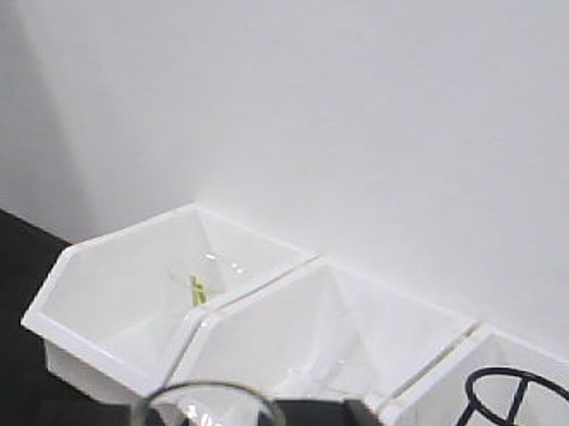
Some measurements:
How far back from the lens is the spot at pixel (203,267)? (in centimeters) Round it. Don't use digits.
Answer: eighty-eight centimetres
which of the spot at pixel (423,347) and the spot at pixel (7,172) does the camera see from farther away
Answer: the spot at pixel (7,172)
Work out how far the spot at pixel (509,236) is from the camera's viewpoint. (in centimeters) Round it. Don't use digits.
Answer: seventy-two centimetres
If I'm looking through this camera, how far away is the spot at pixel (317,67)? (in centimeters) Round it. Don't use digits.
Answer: seventy-eight centimetres
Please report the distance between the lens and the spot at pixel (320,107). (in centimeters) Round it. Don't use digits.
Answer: seventy-nine centimetres
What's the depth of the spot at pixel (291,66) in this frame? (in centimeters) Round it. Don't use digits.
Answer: seventy-nine centimetres
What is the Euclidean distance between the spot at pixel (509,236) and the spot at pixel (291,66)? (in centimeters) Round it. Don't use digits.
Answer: twenty-five centimetres
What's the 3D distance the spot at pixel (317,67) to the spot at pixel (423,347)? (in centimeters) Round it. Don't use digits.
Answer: twenty-seven centimetres
